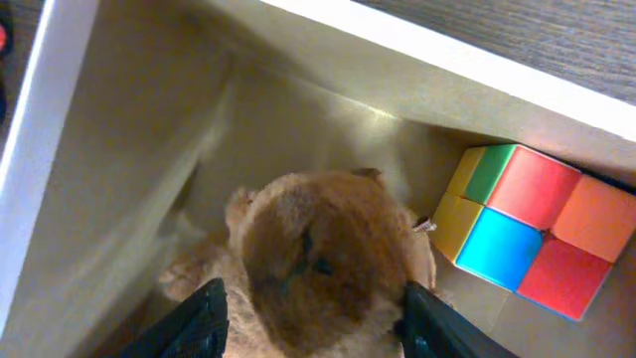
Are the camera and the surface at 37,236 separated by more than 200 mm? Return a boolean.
false
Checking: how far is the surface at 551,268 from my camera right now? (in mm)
116 mm
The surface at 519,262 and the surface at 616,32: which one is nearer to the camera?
the surface at 519,262
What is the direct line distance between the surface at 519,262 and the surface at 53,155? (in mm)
157 mm
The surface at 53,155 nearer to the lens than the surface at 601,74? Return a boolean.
true
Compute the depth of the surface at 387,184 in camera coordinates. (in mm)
172 mm
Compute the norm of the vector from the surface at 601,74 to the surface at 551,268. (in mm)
109 mm
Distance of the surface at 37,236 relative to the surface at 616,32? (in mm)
254 mm
